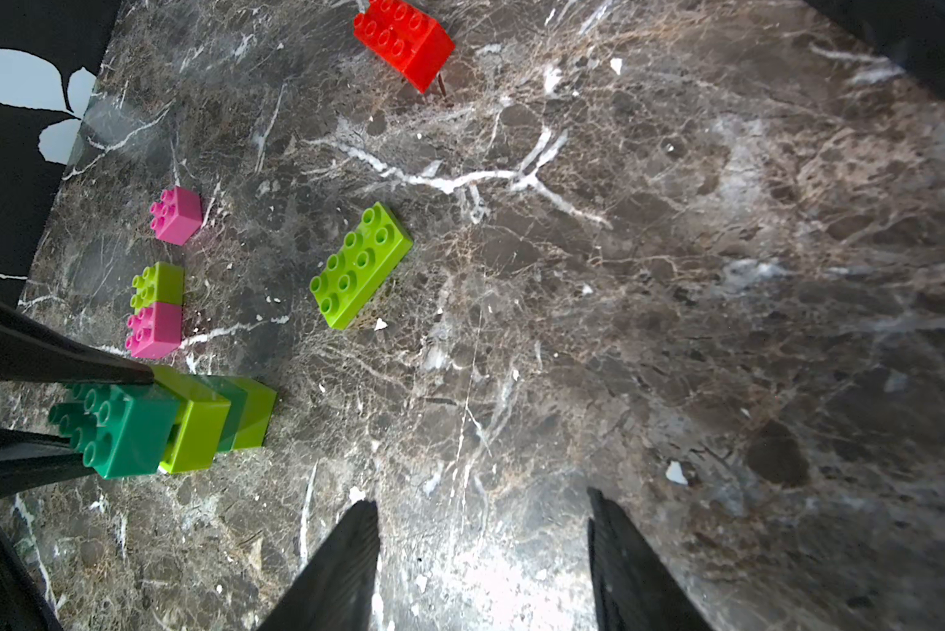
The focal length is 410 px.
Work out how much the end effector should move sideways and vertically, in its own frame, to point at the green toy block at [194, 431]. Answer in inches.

It's 5.4 in left and 2.4 in down in the gripper's frame.

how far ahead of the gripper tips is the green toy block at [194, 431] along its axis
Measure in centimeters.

It's 8.2 cm.

